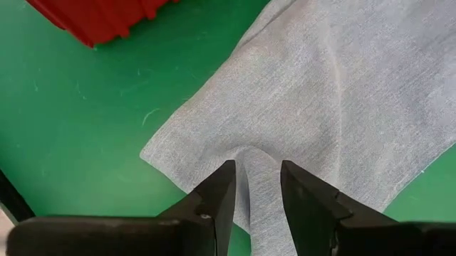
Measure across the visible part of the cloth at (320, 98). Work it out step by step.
True size ≈ 21.6 cm
Endpoints: (246, 33), (412, 178)
Size in pixels = √((412 − 246)² + (178 − 33)²) = 220 px
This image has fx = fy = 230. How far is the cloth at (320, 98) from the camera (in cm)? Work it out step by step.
Depth = focal length × true size ÷ size in pixels = 230 × 21.6 ÷ 220 = 22.6 cm
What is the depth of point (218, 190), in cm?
7.3
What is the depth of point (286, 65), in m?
0.220
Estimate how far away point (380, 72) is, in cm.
23.0
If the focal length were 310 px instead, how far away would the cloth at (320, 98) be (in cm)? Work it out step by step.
Depth = focal length × true size ÷ size in pixels = 310 × 21.6 ÷ 220 = 30.4 cm
